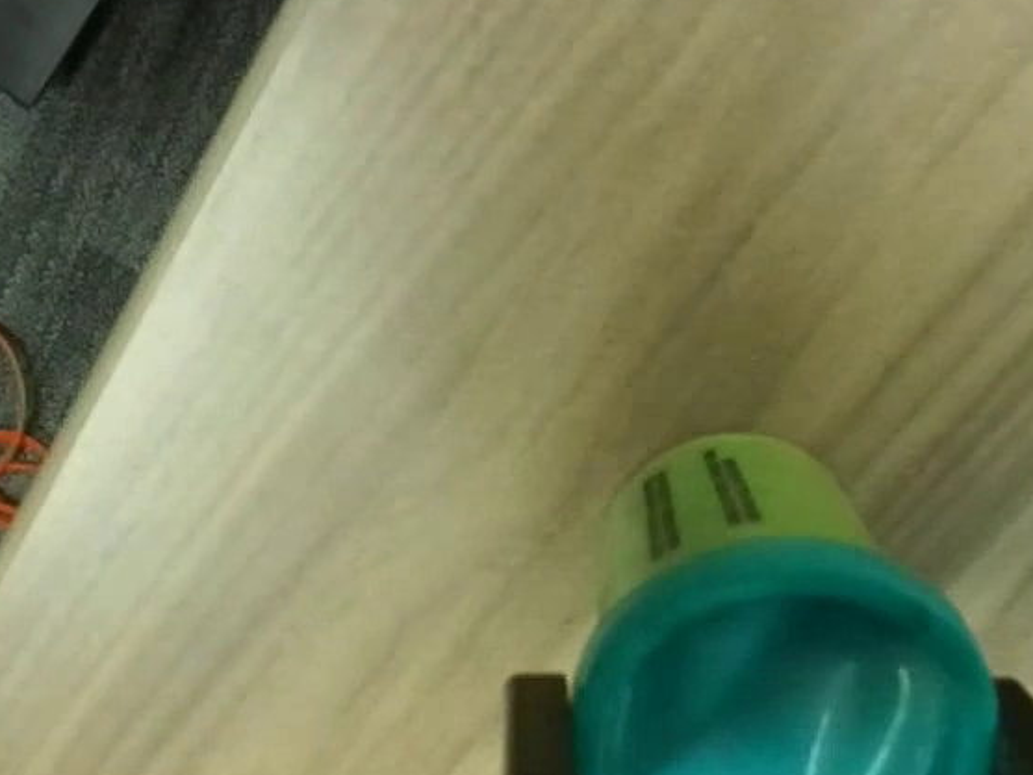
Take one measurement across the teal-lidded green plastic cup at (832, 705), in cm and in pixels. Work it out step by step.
Actual size ≈ 4.7 cm
Endpoints: (583, 654), (994, 739)
Size in pixels = sqrt((994 - 583)^2 + (739 - 654)^2) = 420 px
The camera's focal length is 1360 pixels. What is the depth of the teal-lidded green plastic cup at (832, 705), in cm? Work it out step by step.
Depth = focal length * actual size / size in pixels = 1360 * 4.7 / 420 = 15.2 cm
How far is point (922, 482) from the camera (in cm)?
19.8
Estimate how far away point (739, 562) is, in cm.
14.6
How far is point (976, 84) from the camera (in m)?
0.173
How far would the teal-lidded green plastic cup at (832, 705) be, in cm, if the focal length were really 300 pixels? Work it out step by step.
Depth = focal length * actual size / size in pixels = 300 * 4.7 / 420 = 3.4 cm
